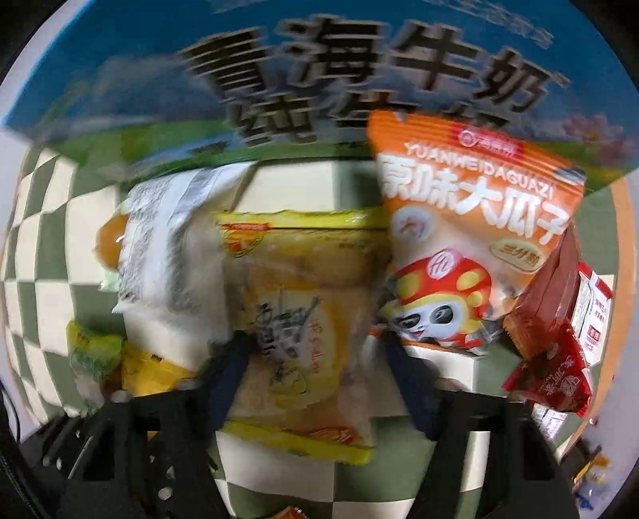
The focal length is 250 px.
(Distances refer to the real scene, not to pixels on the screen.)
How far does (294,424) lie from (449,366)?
0.086 metres

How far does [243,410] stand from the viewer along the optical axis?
0.115 meters

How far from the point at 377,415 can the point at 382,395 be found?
0.042 ft

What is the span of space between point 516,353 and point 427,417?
90mm

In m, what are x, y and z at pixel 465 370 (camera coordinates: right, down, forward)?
(0.076, 0.055, 0.105)

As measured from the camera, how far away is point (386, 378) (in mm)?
112

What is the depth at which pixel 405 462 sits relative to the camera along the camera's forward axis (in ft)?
0.347

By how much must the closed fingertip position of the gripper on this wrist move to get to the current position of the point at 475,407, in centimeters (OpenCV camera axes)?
(4.7, 0.8, -7.3)

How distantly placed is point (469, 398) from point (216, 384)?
0.271ft

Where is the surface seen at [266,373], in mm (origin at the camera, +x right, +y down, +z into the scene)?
(-28, 55, 115)

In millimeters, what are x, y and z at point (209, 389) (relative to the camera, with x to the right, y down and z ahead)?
(-36, 40, 65)

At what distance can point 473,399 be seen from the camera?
0.060m

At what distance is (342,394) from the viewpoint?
111 millimetres

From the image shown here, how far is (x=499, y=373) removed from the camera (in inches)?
4.03

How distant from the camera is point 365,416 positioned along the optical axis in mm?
109

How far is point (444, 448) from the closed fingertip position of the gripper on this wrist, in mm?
91

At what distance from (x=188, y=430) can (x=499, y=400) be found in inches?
3.79

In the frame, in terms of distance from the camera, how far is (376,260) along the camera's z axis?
0.354ft

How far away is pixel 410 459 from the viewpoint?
106 mm
